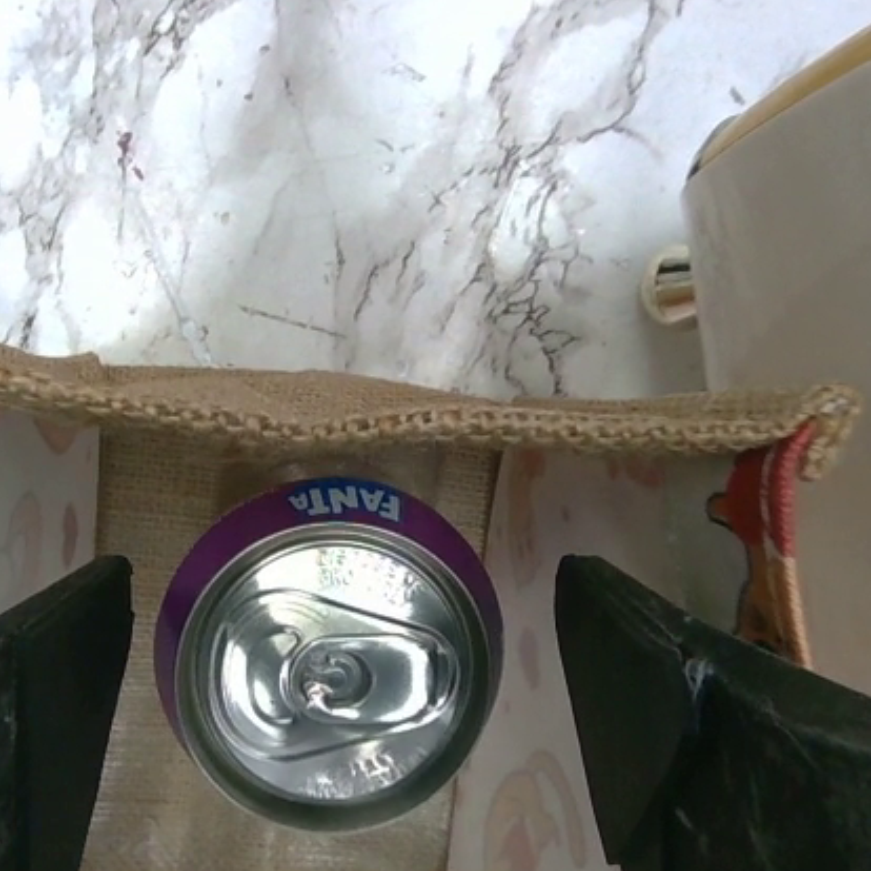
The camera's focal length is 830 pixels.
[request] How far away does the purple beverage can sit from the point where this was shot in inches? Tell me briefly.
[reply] I'd say 5.4 inches.
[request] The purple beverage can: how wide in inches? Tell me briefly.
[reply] My estimate is 2.3 inches.
